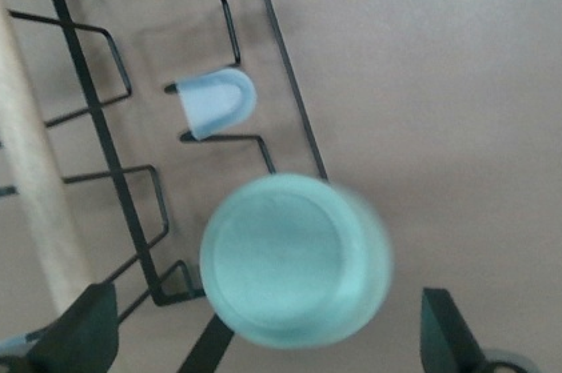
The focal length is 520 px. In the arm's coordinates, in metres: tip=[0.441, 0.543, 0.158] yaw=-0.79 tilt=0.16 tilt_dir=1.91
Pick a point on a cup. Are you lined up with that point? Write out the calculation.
Cup: at (294, 259)
Where the gripper would land: (299, 246)
Gap right in the image: about -0.003 m
Gap up in the image: about -0.006 m
Image right, in the arm's axes = (cos(yaw), sin(yaw)) = (cos(-0.79), sin(-0.79)) = (0.704, -0.710)
Image up, in the arm's axes = (-sin(yaw), cos(yaw)) = (0.710, 0.704)
Move = gap right * image right + gap up * image up = -0.003 * (0.704, -0.710) + (-0.006) * (0.710, 0.704) = (-0.006, -0.002) m
Goal = tip + move = (0.441, 0.543) + (-0.006, -0.002) = (0.435, 0.541) m
Length of the move = sqrt((-0.006)^2 + (-0.002)^2) = 0.006 m
Lined up (within 0.02 m)? 0.006 < 0.02, so yes
